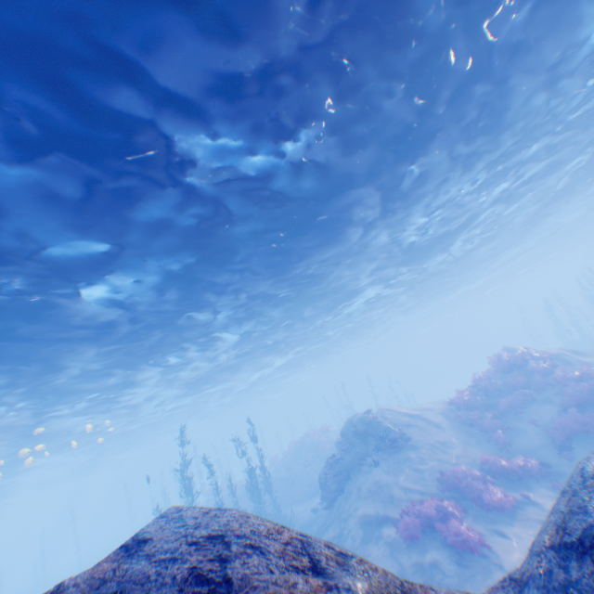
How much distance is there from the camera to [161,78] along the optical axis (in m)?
6.00

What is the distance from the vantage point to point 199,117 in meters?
6.96

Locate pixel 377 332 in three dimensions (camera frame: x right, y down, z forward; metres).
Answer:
(12.52, 5.57, 46.31)

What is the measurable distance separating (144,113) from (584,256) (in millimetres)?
95466

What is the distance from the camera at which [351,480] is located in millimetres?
15812

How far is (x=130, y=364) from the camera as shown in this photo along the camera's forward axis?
60.0ft

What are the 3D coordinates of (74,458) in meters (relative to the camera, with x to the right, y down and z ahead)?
(-28.25, 20.47, 37.75)

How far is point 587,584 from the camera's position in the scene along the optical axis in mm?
3328

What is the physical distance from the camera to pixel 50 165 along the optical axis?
260 inches

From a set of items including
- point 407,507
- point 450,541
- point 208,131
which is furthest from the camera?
point 407,507

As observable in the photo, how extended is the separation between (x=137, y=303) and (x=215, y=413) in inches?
1851

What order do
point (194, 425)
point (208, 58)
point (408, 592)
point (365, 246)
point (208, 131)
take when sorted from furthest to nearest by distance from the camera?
point (194, 425)
point (365, 246)
point (208, 131)
point (208, 58)
point (408, 592)

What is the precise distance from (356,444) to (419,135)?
52.5 ft

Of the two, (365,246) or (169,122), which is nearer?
(169,122)

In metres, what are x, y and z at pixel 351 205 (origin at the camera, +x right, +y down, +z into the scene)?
(2.32, -3.91, 12.69)

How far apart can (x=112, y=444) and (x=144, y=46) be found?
47.4 meters

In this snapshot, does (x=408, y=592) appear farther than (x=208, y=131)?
No

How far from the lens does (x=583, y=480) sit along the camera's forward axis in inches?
170

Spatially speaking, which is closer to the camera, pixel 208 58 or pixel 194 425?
pixel 208 58

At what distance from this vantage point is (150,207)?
8.66 m

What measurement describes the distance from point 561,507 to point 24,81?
11.0 metres

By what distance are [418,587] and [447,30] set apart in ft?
36.5

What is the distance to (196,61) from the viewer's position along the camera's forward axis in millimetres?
5984
